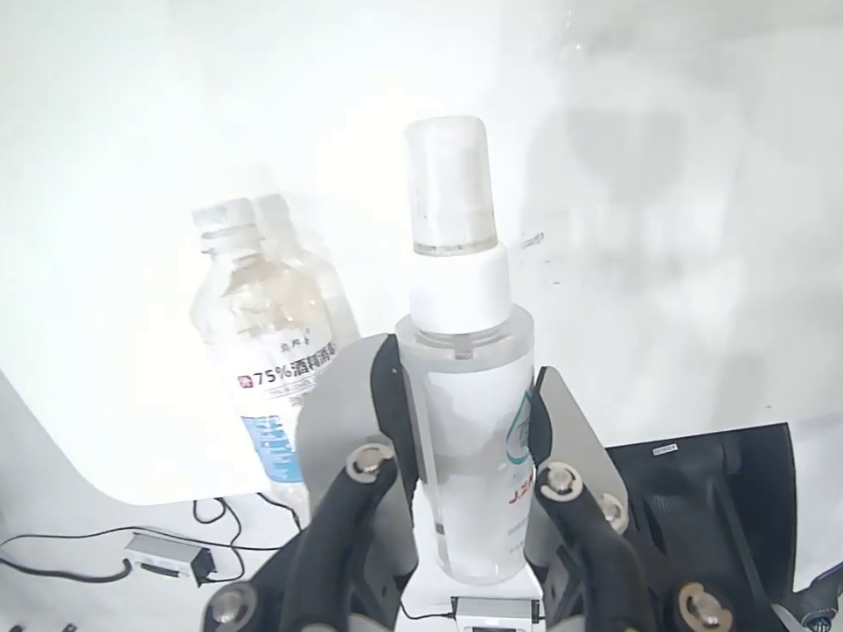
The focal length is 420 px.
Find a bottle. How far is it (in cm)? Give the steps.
Pixel: (463, 337)
Endpoints: (402, 361), (533, 338)
Span in pixels = √((533 − 402)² + (361 − 338)²) = 133 px
True span ≈ 3.5 cm
Depth = focal length × true span / span in pixels = 420 × 3.5 / 133 = 11.1 cm
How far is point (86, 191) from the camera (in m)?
0.24
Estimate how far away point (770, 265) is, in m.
0.22
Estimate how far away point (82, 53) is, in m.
0.20
